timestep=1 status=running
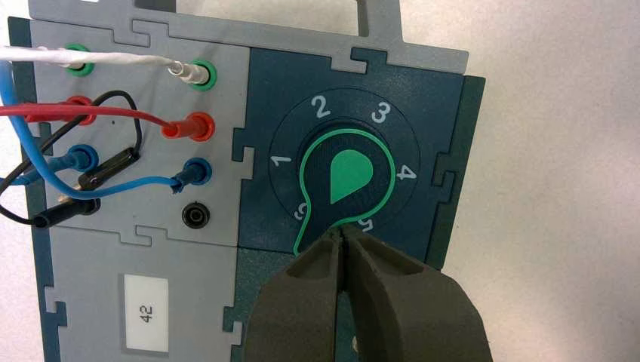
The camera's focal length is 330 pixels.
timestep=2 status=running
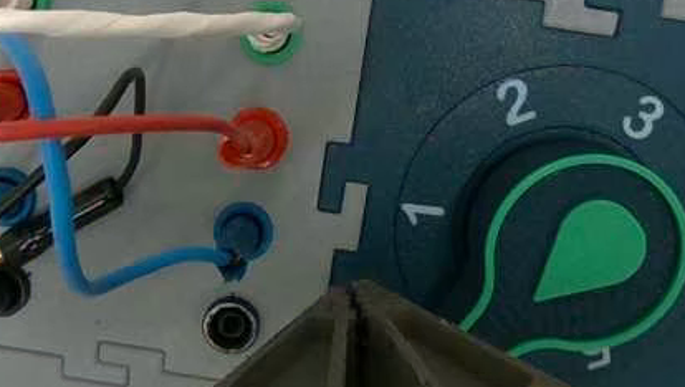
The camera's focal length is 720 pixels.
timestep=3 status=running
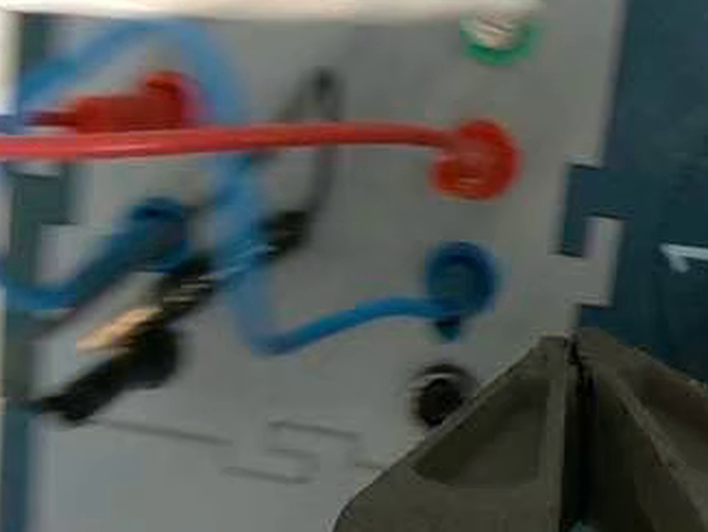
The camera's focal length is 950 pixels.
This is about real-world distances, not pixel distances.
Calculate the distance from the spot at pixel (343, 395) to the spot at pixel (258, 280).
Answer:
~2.7 centimetres.
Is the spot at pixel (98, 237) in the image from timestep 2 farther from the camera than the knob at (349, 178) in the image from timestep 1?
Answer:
Yep.
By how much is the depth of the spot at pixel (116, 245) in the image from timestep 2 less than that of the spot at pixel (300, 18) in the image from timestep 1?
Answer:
5.8 centimetres.
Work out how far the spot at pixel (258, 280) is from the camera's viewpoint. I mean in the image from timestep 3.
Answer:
~17.9 centimetres.
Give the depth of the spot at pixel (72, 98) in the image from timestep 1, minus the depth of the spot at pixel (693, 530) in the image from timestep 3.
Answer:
7.4 centimetres.
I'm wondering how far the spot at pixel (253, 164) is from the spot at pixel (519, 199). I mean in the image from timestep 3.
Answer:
~4.8 centimetres.
